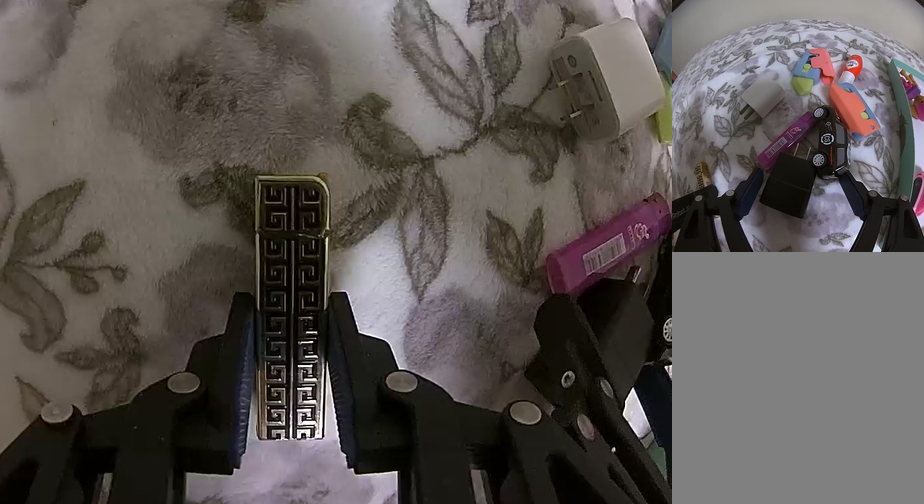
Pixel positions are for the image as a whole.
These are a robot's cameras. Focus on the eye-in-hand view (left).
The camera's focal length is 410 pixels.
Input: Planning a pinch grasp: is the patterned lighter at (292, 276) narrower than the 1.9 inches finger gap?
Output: Yes.
